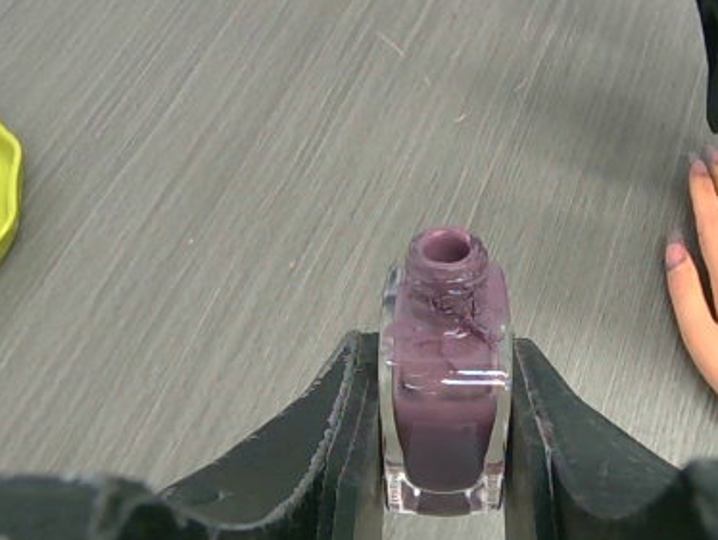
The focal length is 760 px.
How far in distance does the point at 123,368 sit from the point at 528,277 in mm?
226

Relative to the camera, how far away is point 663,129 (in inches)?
17.91

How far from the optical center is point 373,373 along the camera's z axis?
4.80 inches

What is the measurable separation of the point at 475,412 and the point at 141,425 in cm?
33.2

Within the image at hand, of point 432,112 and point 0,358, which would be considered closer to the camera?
point 0,358

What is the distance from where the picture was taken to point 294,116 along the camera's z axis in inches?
19.46

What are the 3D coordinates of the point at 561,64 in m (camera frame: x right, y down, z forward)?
(0.135, -0.138, 0.489)

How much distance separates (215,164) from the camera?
48.3cm

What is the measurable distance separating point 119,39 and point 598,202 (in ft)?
1.137

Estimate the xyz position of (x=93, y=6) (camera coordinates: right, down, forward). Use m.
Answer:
(-0.188, -0.188, 0.564)

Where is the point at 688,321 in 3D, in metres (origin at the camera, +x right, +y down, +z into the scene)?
(0.171, 0.027, 0.374)

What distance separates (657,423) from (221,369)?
0.231 metres

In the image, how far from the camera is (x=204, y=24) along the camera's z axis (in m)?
0.543

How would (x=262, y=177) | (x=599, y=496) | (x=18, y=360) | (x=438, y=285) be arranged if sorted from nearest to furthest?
(x=599, y=496) → (x=438, y=285) → (x=18, y=360) → (x=262, y=177)

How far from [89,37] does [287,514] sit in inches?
21.53

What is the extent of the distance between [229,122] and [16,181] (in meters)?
0.128

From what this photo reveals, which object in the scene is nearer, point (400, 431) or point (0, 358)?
point (400, 431)

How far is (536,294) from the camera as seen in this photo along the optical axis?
41.3cm

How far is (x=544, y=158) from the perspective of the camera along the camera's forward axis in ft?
1.495

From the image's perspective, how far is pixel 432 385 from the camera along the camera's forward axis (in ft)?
0.353

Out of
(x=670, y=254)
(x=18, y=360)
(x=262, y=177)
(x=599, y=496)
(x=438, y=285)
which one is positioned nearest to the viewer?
(x=599, y=496)

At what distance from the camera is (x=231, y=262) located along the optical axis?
0.448m

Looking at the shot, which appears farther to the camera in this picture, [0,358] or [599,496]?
[0,358]
